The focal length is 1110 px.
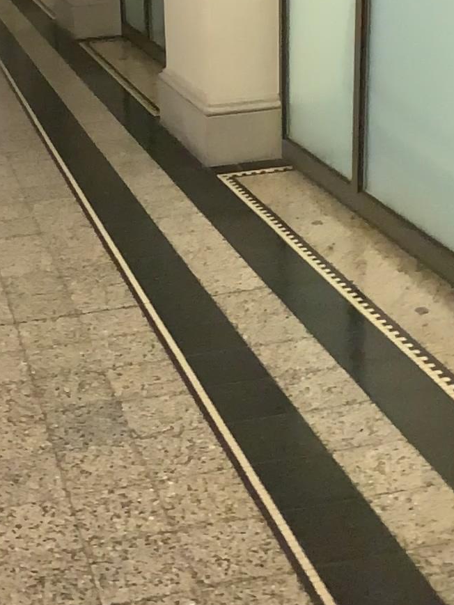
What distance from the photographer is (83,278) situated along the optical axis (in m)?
3.78

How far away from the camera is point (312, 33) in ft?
15.6

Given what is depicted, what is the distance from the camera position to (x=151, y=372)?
3153 mm

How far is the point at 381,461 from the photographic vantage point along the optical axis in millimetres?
2708

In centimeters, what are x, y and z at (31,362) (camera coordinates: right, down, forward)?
(-57, 17, 321)

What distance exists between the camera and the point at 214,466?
270 centimetres

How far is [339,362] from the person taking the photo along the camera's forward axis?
10.4 ft

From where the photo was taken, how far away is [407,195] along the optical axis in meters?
4.00

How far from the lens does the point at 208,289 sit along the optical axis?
369 centimetres

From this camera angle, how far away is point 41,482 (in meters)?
2.64
